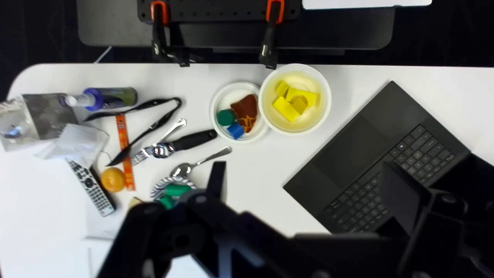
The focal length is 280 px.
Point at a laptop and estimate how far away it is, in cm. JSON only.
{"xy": [344, 151], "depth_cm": 65.3}
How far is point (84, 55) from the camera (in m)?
1.608
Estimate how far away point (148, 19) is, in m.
0.536
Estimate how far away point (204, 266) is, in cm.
11.0
